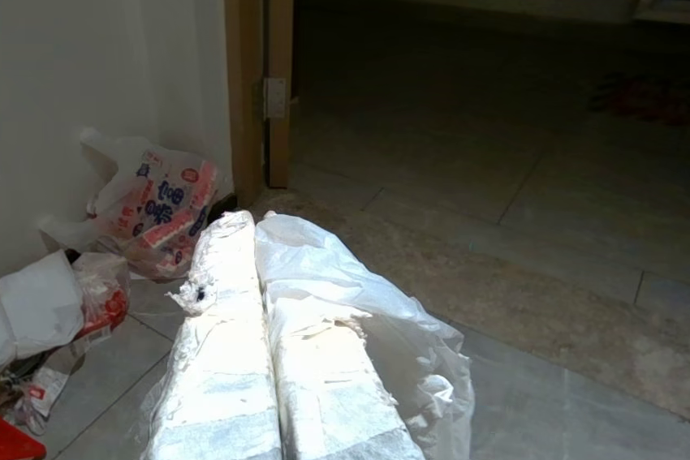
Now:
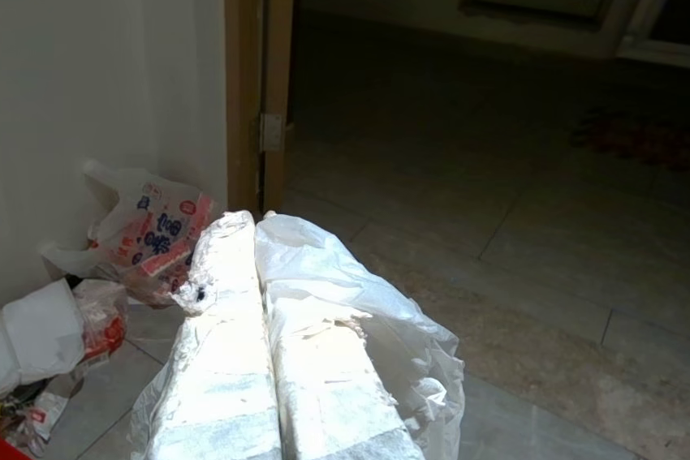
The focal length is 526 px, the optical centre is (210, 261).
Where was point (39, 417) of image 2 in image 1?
[38, 393]
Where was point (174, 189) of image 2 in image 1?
[176, 157]
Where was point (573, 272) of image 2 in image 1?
[599, 234]
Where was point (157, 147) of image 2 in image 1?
[156, 117]
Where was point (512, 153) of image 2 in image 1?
[528, 120]
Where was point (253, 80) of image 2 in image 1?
[255, 41]
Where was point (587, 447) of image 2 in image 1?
[626, 410]
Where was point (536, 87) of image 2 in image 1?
[550, 55]
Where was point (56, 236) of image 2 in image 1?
[53, 209]
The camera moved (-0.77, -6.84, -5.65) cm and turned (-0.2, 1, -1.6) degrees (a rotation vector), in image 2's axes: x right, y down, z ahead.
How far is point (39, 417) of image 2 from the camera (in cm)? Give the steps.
In image 1: (38, 393)
Lens distortion: small
Without the rotation = (38, 393) rotated by (0.2, -1, 1.6) degrees = (24, 387)
Parallax in y = 387 - 417 = -30 px
Pixels from centre = 387 - 261 = 126 px
Depth = (focal length * move down - pixels from centre * move ahead) / parallax = (526 * (-6.84) - 126 * (-5.65)) / (-30) = (-3597.84 - (-711.9)) / (-30) = -2885.94 / (-30) = 96.2 cm
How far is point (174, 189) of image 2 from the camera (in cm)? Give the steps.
In image 1: (176, 157)
Lens distortion: small
Without the rotation = (176, 157) rotated by (0.2, -1, 1.6) degrees = (170, 154)
Parallax in y = 154 - 189 = -35 px
Pixels from centre = 154 - 261 = -107 px
Depth = (focal length * move down - pixels from centre * move ahead) / parallax = (526 * (-6.84) - (-107) * (-5.65)) / (-35) = (-3597.84 - 604.55) / (-35) = -4202.39 / (-35) = 120.1 cm
